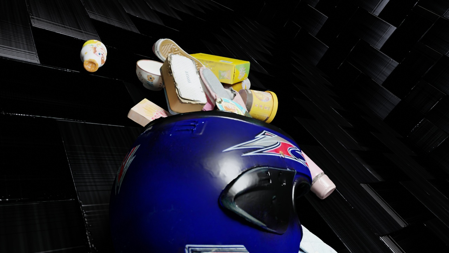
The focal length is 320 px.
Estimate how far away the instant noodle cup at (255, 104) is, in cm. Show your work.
Opposite edges: (241, 98), (277, 98)
Actual span ~ 12.3 cm
Apparent span = 277 - 241 = 36 px
Depth = focal length * actual span / apparent span = 320 * 12.3 / 36 = 109.3 cm
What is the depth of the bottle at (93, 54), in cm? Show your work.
Opposite edges: (93, 39), (93, 72)
Actual span ~ 8.4 cm
Apparent span = 72 - 39 = 33 px
Depth = focal length * actual span / apparent span = 320 * 8.4 / 33 = 81.5 cm
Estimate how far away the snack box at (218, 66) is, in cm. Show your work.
Opposite edges: (190, 55), (250, 66)
Actual span ~ 21.8 cm
Apparent span = sqrt((250 - 190)**2 + (66 - 55)**2) = 61 px
Depth = focal length * actual span / apparent span = 320 * 21.8 / 61 = 114.4 cm
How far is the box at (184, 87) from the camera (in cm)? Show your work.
Opposite edges: (177, 54), (188, 112)
Actual span ~ 15.3 cm
Apparent span = sqrt((188 - 177)**2 + (112 - 54)**2) = 59 px
Depth = focal length * actual span / apparent span = 320 * 15.3 / 59 = 83.0 cm
